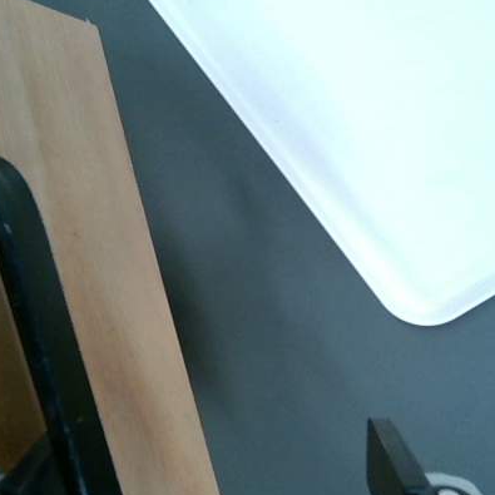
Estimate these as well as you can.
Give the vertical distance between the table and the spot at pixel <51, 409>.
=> 276 mm
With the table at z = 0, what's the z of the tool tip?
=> 230 mm
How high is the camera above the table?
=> 354 mm
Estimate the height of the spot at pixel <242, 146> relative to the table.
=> 0 mm
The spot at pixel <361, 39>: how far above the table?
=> 0 mm
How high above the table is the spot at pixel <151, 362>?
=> 189 mm
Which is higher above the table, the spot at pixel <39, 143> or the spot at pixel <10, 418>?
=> the spot at pixel <10, 418>
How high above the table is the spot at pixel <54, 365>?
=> 273 mm
